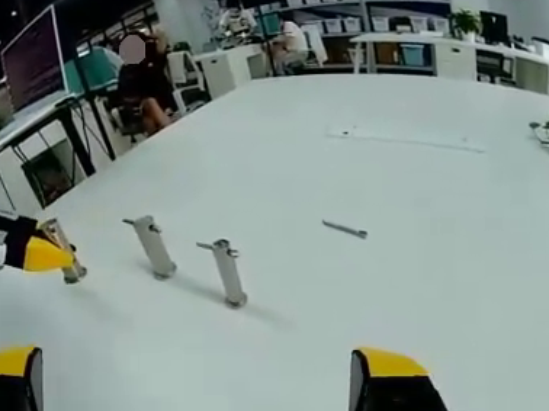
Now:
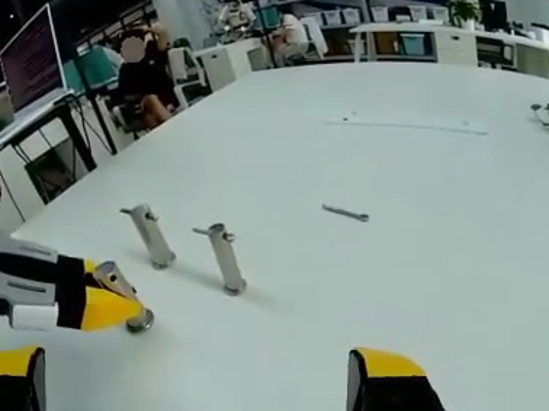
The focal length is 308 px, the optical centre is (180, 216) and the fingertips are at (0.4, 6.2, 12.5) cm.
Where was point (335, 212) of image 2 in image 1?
[334, 228]
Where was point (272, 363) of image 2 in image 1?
[272, 376]
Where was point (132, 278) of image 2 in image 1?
[135, 288]
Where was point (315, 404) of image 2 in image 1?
out of view
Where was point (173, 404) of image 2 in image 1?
out of view
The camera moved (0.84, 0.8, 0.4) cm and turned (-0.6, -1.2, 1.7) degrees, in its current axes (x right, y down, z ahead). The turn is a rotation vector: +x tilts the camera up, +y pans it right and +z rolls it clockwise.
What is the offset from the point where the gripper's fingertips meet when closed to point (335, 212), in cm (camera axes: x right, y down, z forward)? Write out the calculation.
Same point in image 1: (334, 228)
Lens distortion: too large to triangulate
Depth: about 28.2 cm
Right of the camera: about 15.5 cm
Down from the camera: about -0.4 cm
Offset = (right, down, depth) - fingertips = (15.5, -0.4, 28.2) - (0.4, 6.2, 12.5) = (15.1, -6.6, 15.7) cm
Is that point where the fingertips would close? no
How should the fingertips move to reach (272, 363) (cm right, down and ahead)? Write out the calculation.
Same point in image 1: (272, 376)
Lens distortion: too large to triangulate
Depth: about 18.1 cm
Right of the camera: about 6.1 cm
Down from the camera: about 9.8 cm
Offset = (right, down, depth) - fingertips = (6.1, 9.8, 18.1) - (0.4, 6.2, 12.5) = (5.7, 3.6, 5.6) cm
Is that point where the fingertips would close? no
